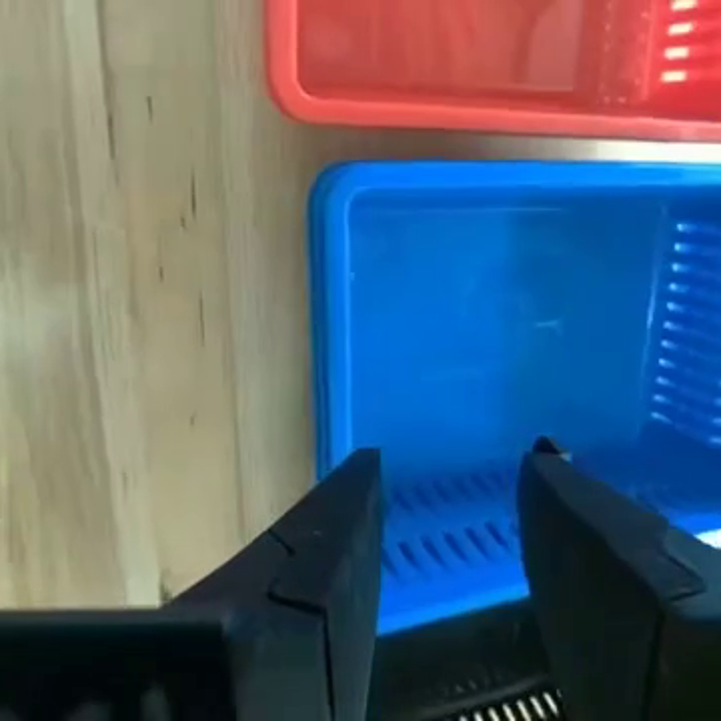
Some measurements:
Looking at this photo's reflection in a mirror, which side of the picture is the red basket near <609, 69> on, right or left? left
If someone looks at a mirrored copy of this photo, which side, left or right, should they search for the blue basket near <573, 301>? left
